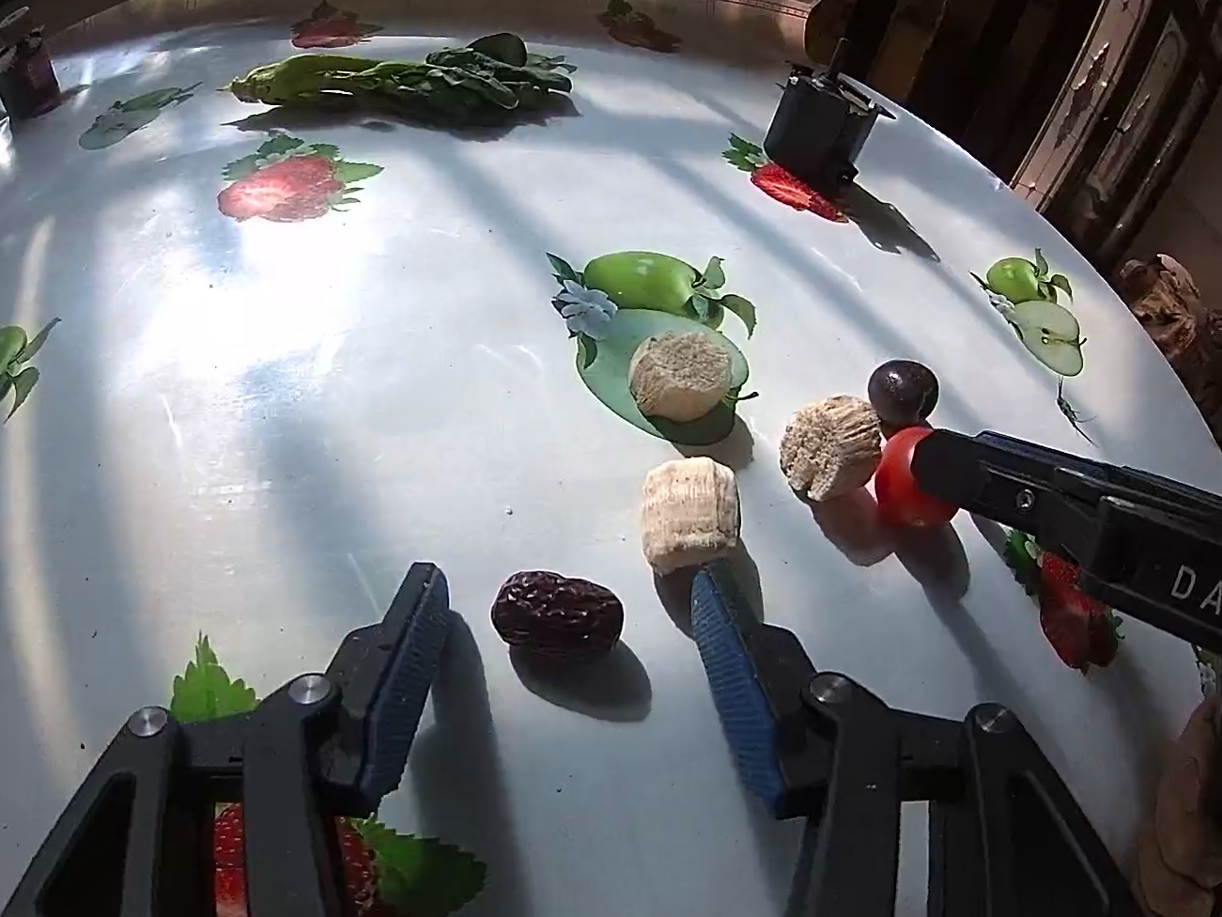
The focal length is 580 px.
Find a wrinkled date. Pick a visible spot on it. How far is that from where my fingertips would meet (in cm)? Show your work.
Where the fingertips would meet: at (569, 575), depth ≈ 13.1 cm
Wrinkled date: at (554, 615), depth ≈ 10.9 cm
Ahead = object depth - fingertip depth = 10.9 - 13.1 = -2.2 cm
Right of the fingertips ≈ -0.3 cm
Down from the fingertips ≈ 0.3 cm
Total distance = √(ahead² + right² + down²) = √((-2.2)² + (-0.3)² + 0.3²) = 2.2 cm
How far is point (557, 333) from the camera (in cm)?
17.9
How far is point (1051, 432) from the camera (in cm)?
20.4
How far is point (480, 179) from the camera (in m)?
0.23
